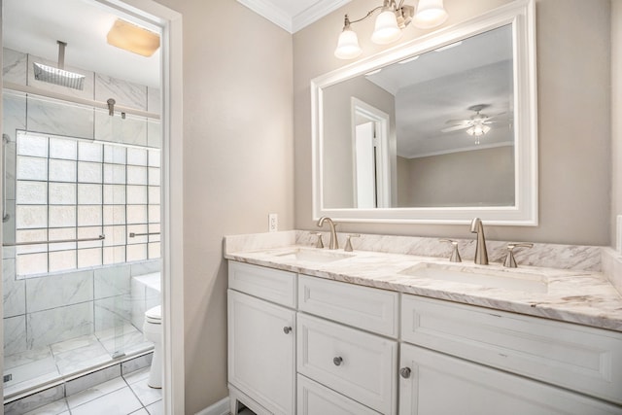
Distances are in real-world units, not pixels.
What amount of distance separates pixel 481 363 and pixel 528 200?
724mm

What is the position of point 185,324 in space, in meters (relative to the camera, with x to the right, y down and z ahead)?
(-0.64, 0.59, 1.49)

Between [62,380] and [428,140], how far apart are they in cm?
260

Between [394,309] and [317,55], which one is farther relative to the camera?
[317,55]

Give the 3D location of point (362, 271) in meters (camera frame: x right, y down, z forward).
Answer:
(0.20, 0.25, 1.13)

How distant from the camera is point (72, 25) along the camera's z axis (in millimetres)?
1960

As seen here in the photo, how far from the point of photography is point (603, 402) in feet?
2.19

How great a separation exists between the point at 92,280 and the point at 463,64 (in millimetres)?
3073

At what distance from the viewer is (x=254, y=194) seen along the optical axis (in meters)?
1.80

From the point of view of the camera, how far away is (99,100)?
264cm

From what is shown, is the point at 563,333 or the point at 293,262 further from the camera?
the point at 293,262

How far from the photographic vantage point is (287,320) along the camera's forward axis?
131 centimetres

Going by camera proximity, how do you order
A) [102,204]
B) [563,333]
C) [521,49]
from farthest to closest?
[102,204] > [521,49] > [563,333]

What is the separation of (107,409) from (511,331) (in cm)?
211

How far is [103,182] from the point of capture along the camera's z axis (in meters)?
2.50

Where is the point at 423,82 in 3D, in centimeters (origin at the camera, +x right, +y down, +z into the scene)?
(57, -64, 150)

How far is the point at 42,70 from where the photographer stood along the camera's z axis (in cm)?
221

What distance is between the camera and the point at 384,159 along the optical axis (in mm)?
1663

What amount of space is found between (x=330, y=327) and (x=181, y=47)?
1.50m

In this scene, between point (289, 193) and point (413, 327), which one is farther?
point (289, 193)

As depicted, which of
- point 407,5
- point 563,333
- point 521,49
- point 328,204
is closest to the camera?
point 563,333

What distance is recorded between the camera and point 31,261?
229cm

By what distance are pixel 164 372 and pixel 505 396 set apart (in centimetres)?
146
